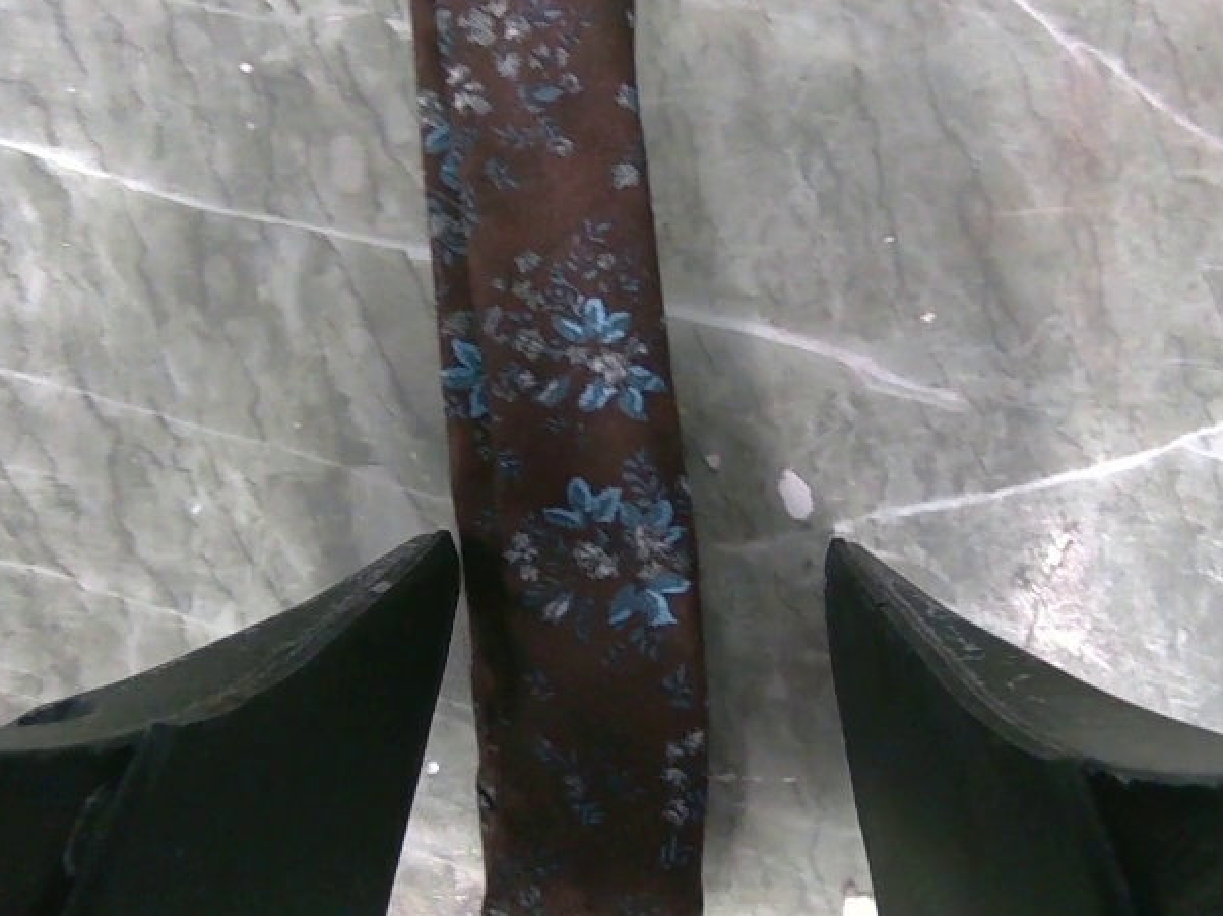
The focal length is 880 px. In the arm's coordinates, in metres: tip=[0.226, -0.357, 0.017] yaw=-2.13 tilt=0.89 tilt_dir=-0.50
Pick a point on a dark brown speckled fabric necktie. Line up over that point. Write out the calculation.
Dark brown speckled fabric necktie: at (565, 449)
Going straight down, the gripper lands at: (638, 559)
Offset right in the image ≈ -0.010 m
Offset up in the image ≈ 0.018 m
Image right, in the arm's axes = (cos(yaw), sin(yaw)) = (cos(-2.13), sin(-2.13)) = (-0.531, -0.848)
Image up, in the arm's axes = (-sin(yaw), cos(yaw)) = (0.848, -0.531)
Move = offset right · image right + offset up · image up = -0.010 · (-0.531, -0.848) + 0.018 · (0.848, -0.531) = (0.021, -0.001) m
Goal = tip + move = (0.226, -0.357) + (0.021, -0.001) = (0.247, -0.358) m
Length of the move = √(0.021² + (-0.001)²) = 0.021 m
Already lined up (within 0.02 m)? 0.021 ≥ 0.02, so no
